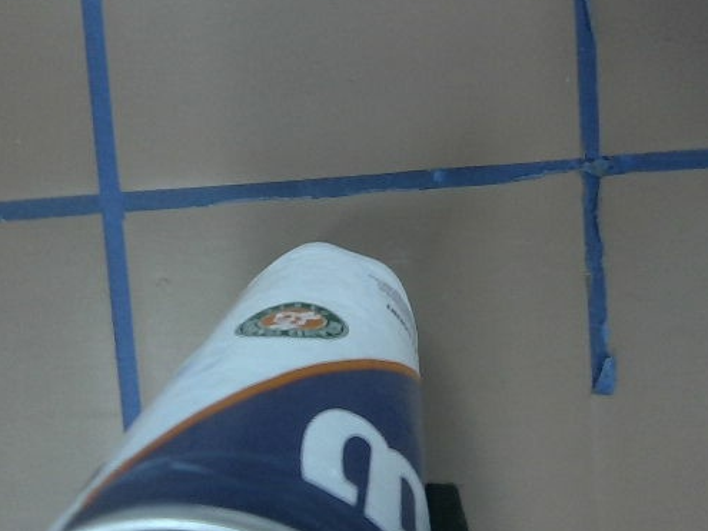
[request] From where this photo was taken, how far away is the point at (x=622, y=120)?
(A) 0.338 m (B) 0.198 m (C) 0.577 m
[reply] A
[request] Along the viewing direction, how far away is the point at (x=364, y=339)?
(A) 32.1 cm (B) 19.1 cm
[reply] B
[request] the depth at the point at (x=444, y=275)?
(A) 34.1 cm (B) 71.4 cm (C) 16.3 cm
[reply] A
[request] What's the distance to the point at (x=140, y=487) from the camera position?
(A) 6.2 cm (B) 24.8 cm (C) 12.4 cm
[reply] C
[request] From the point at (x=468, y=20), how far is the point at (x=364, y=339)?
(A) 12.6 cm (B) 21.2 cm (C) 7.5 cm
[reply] B
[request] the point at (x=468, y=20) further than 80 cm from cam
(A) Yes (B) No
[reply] B
